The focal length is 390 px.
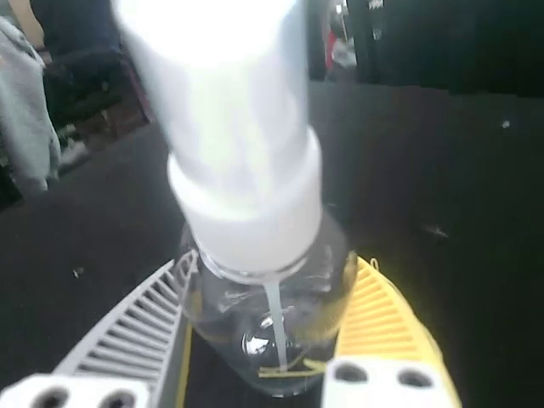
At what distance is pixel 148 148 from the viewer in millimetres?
469

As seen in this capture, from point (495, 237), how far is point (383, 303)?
181mm

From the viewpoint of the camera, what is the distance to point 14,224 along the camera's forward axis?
0.374 m

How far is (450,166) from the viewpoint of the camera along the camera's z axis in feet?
1.041

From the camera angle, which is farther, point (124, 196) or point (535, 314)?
point (124, 196)

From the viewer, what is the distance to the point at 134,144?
1.594 feet

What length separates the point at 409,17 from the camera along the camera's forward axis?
54.2 cm

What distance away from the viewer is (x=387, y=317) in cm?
9.8

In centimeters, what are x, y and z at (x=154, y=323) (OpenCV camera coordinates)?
(-2.6, 3.0, 9.4)

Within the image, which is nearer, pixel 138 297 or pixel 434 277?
pixel 138 297

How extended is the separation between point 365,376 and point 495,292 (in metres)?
0.171

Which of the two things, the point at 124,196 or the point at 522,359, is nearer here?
the point at 522,359

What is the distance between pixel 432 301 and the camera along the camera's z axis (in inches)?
8.32

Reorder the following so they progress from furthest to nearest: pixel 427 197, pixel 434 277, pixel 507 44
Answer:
1. pixel 507 44
2. pixel 427 197
3. pixel 434 277

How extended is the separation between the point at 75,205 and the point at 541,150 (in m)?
0.418

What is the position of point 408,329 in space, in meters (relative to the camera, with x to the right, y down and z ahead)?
(0.035, 0.031, 0.092)

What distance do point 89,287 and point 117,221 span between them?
80 millimetres

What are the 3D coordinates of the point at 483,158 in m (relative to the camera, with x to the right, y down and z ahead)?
(0.181, -0.034, 0.317)

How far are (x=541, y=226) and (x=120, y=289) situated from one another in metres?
0.279

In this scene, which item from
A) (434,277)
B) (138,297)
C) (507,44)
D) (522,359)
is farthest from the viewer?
(507,44)

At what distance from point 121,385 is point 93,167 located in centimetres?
42.1

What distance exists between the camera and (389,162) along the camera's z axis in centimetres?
33.9

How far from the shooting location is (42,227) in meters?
0.360
